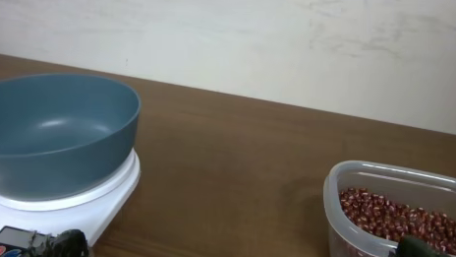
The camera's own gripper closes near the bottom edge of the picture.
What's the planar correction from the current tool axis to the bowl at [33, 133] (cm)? Move 23.8 centimeters left and 7.8 centimeters down.
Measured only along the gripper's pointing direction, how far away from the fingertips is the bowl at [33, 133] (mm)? 250 millimeters or so.
